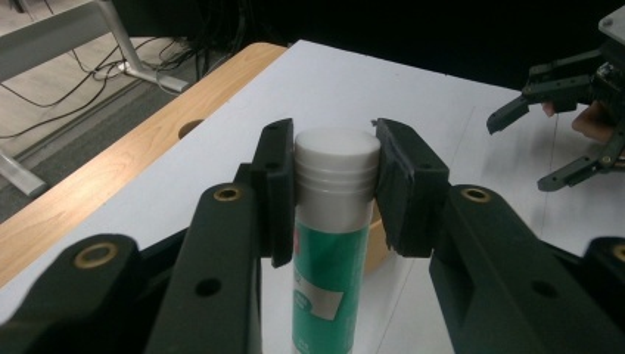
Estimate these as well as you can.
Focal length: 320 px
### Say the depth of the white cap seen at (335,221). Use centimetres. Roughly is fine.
10

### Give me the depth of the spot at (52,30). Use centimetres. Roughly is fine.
128

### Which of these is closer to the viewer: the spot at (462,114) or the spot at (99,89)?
spot at (462,114)

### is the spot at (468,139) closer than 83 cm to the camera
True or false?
True.

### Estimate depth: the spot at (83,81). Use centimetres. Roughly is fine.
169

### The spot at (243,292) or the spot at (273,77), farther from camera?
spot at (273,77)

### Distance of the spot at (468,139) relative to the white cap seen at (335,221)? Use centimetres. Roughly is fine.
33

